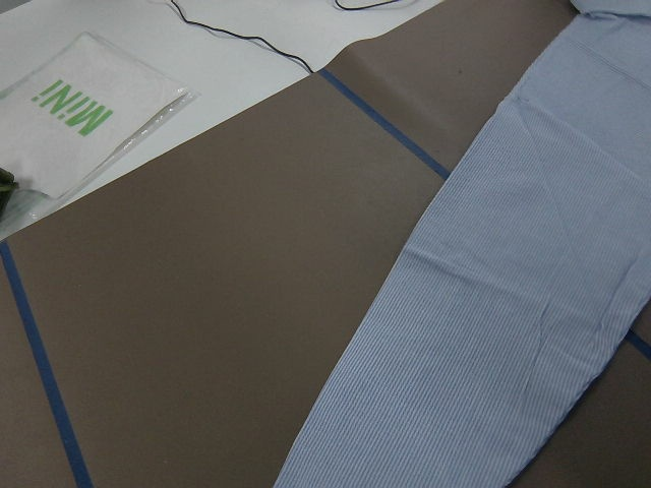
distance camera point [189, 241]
438 mm
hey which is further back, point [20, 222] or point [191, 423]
Point [20, 222]
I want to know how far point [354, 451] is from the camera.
324 mm
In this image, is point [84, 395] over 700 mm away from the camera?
No
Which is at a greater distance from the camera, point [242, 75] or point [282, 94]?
Point [242, 75]
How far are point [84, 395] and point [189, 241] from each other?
153 mm
